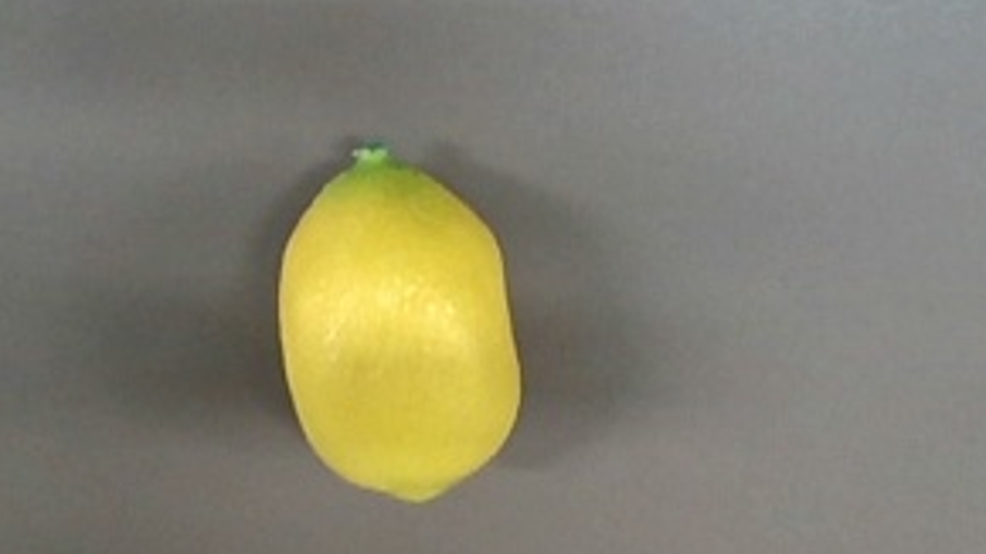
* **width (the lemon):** 6 cm.
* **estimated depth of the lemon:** 32 cm.
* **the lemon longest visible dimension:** 9 cm.
